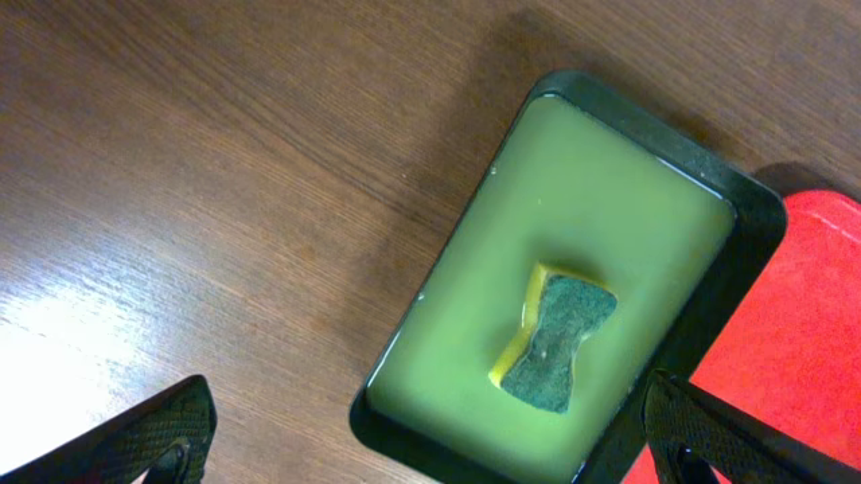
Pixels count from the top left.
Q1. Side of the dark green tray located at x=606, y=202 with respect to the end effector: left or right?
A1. Easy: right.

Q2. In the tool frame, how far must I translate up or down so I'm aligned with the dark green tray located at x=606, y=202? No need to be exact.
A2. The gripper should go 0.04 meters down.

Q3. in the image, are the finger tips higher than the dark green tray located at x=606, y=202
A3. No.

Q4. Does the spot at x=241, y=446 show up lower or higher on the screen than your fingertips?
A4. In the photo, the spot at x=241, y=446 appears lower than the fingertips.

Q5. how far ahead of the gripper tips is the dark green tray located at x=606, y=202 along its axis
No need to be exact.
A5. Approx. 0.22 meters.

